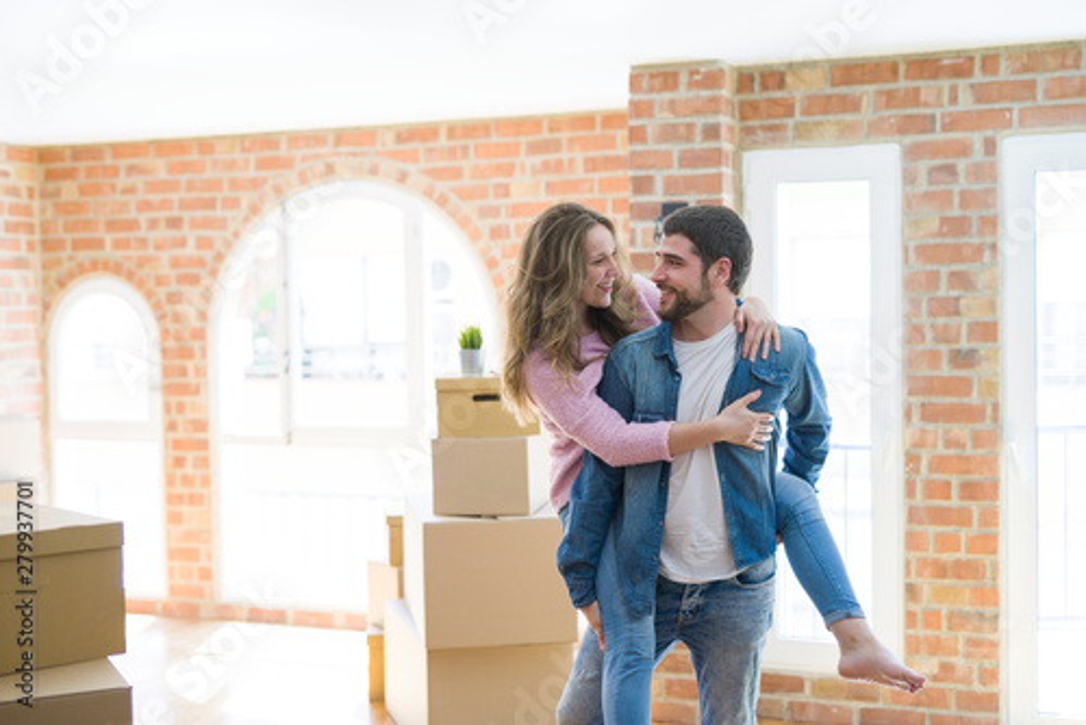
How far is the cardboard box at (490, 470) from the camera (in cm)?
386.1
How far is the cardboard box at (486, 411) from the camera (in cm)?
377.7
